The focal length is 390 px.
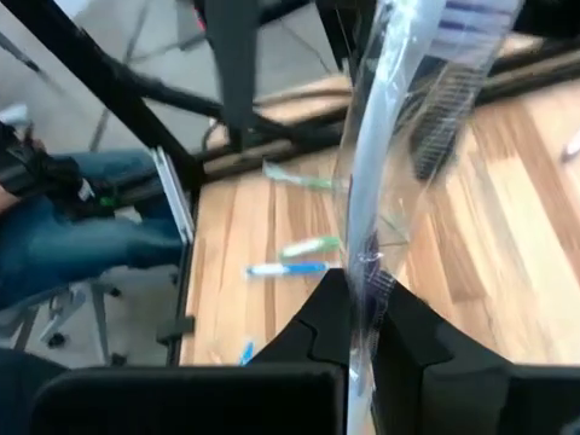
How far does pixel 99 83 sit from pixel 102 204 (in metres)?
0.302

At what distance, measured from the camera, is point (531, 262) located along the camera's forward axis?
16.65 inches

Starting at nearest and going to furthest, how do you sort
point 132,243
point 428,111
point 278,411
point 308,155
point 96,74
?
point 278,411 < point 428,111 < point 96,74 < point 308,155 < point 132,243

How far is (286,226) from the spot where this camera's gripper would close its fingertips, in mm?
478

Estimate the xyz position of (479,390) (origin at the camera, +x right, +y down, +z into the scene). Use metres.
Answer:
(0.021, 0.019, 0.041)

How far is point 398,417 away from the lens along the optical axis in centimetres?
7.1

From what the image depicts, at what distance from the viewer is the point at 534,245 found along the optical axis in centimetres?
43.0

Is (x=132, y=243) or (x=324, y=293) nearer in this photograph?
(x=324, y=293)

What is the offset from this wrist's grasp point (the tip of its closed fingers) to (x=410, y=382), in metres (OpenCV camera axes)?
(0.001, 0.008, -0.045)

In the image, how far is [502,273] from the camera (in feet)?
1.409

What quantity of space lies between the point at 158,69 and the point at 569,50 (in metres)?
2.686

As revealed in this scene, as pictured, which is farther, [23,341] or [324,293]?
[23,341]

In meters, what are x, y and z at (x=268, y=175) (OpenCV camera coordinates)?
(-0.033, -0.068, 0.646)

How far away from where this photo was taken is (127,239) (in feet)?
3.892

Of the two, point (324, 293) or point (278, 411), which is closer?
point (278, 411)

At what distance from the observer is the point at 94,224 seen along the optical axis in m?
1.189

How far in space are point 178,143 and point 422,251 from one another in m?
0.409

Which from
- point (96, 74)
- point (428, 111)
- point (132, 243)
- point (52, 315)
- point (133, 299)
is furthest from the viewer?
point (133, 299)

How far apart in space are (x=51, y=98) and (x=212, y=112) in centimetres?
327.0

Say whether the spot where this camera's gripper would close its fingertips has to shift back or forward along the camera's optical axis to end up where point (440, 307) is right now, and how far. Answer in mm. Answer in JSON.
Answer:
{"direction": "forward", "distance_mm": 330}

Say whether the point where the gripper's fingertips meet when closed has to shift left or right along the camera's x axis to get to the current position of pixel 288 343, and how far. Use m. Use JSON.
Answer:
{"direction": "left", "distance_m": 0.019}

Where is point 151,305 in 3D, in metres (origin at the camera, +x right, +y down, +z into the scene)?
(-0.574, 0.366, 1.683)

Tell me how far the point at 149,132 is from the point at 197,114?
0.272 feet

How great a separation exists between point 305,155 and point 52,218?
2.925ft

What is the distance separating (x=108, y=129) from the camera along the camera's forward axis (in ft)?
8.661

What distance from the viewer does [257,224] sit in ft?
2.004

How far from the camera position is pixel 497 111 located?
547 millimetres
